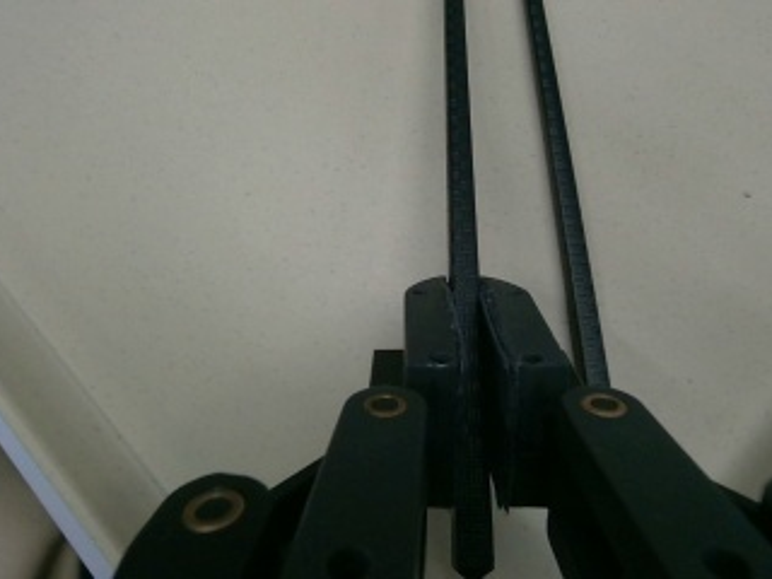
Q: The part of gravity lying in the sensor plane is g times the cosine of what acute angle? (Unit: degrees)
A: 71
